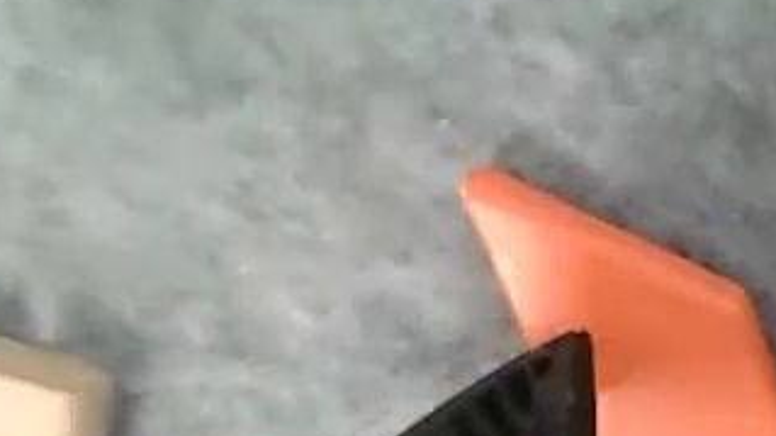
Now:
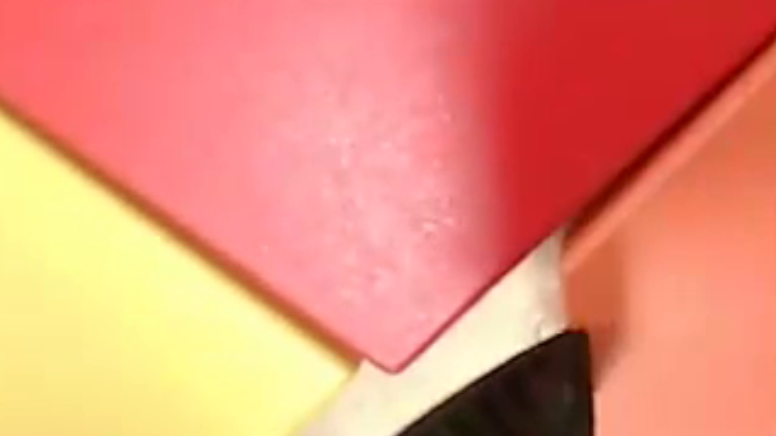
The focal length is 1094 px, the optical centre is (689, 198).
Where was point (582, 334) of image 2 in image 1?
out of view
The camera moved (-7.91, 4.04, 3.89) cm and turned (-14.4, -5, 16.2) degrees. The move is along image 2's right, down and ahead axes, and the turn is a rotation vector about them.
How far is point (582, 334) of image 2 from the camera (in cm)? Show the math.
Same point in image 1: out of view, so can't triangulate
Estimated depth ≈ 12.8 cm
